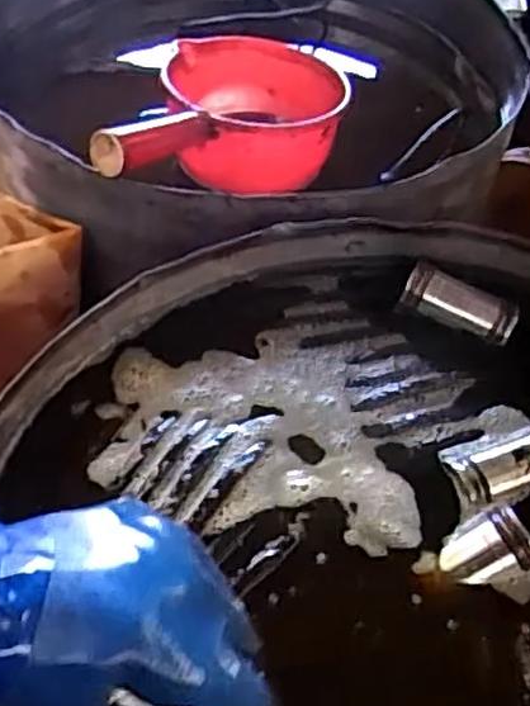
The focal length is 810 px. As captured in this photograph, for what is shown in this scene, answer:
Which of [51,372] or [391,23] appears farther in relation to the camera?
[391,23]

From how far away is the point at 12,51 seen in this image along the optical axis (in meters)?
0.84

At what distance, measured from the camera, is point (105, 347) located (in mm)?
545

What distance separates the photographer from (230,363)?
54.3cm

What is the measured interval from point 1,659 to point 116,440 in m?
0.22

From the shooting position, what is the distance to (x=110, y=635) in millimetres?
303

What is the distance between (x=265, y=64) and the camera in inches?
29.89

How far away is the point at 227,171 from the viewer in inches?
27.64

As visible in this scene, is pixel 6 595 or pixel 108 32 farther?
pixel 108 32

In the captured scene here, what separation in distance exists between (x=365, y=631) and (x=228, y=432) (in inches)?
5.67

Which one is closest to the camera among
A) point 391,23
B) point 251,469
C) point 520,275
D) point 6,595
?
point 6,595

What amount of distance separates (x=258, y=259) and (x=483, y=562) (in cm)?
25.6

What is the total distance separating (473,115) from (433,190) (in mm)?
192

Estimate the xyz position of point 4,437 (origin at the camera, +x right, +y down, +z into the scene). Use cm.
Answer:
(-15.9, 5.2, 48.9)

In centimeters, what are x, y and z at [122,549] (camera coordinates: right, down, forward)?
(-5.8, 8.0, 32.7)

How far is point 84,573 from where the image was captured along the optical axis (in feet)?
1.02

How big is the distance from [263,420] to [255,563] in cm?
9.5

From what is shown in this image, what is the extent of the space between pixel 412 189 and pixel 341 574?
0.31m

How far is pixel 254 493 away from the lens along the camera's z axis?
48.5cm

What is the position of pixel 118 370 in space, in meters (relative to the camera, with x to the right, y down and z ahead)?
(-0.097, 0.012, 0.535)

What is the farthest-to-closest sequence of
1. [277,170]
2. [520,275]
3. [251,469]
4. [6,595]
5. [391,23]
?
[391,23]
[277,170]
[520,275]
[251,469]
[6,595]

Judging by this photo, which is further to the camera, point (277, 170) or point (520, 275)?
point (277, 170)

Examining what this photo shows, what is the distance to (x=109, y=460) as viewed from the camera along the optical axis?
0.49 m
